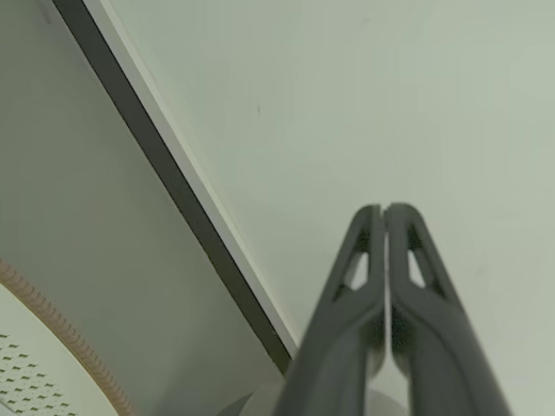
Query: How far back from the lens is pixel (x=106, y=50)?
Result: 72.6 centimetres
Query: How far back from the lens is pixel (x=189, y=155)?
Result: 80.2 centimetres
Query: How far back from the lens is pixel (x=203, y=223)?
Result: 87.4 centimetres
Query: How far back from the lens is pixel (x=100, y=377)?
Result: 49.4 centimetres
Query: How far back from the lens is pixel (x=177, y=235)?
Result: 86.5 centimetres
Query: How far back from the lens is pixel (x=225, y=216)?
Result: 86.2 centimetres
